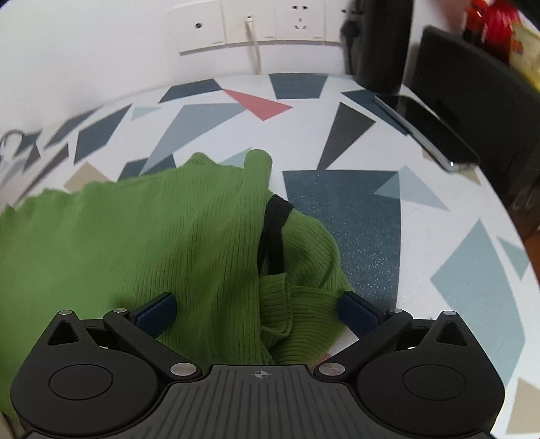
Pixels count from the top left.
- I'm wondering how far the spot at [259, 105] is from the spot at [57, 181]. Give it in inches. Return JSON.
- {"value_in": 11.9}
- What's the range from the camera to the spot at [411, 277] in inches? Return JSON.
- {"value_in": 6.3}
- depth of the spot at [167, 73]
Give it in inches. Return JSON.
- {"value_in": 14.9}
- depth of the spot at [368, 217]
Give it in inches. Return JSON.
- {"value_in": 7.6}
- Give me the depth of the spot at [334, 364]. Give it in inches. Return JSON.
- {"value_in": 2.3}
